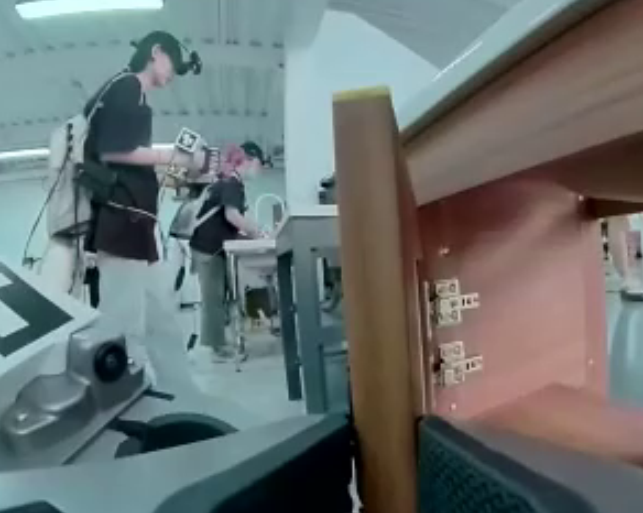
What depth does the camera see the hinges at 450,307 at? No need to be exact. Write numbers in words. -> Thirty-six centimetres
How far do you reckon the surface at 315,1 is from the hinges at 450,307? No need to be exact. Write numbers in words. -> Two hundred ninety-four centimetres
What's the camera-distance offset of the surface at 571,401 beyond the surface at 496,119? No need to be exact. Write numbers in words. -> Thirteen centimetres
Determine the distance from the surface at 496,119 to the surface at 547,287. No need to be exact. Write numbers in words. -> Thirty-one centimetres
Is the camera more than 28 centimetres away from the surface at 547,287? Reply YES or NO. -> YES
